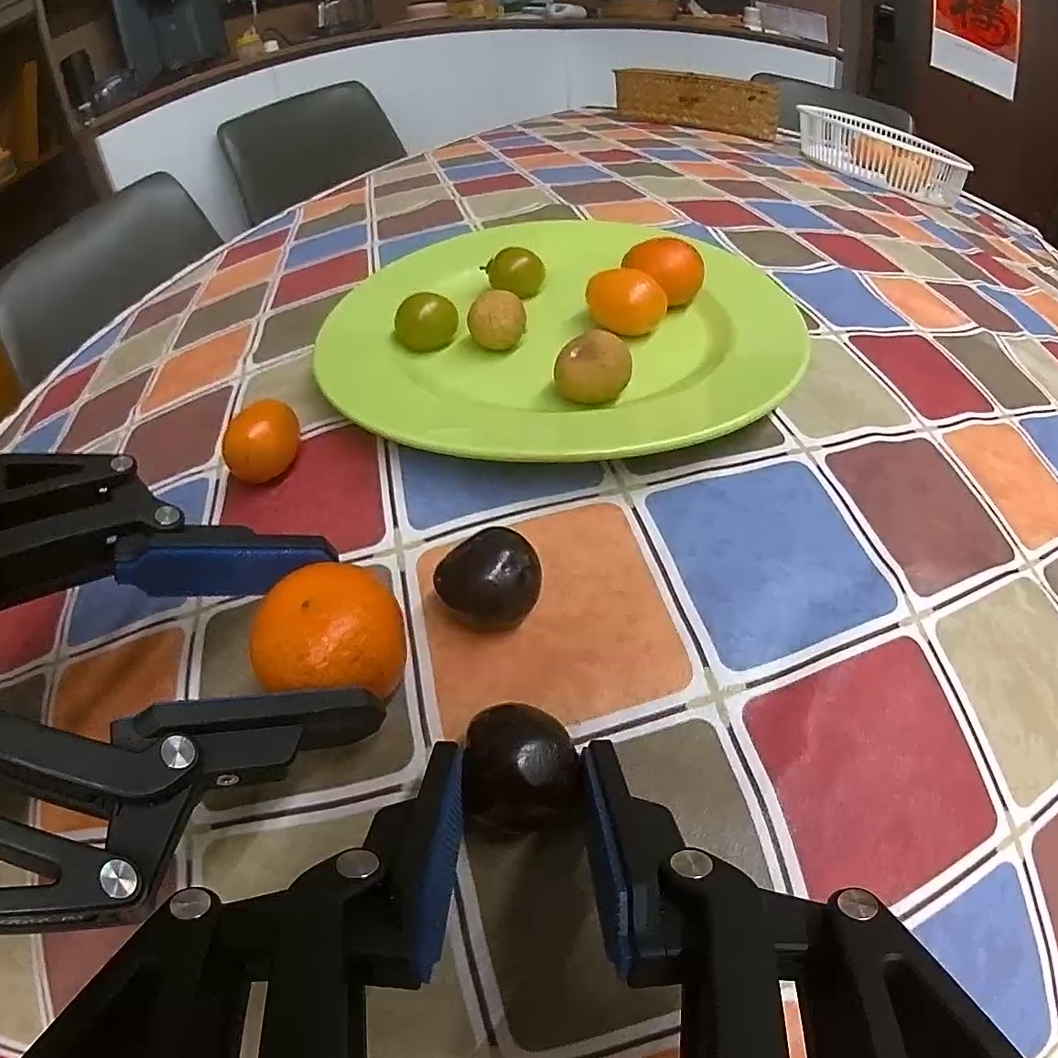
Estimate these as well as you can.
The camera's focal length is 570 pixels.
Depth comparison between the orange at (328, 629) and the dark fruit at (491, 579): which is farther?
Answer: I'd go with the dark fruit.
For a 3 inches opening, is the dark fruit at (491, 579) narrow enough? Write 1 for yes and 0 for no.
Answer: 1
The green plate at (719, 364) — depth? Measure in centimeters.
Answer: 20.2 centimeters or so.
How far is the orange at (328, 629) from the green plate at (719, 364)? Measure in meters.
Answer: I get 0.179 meters.
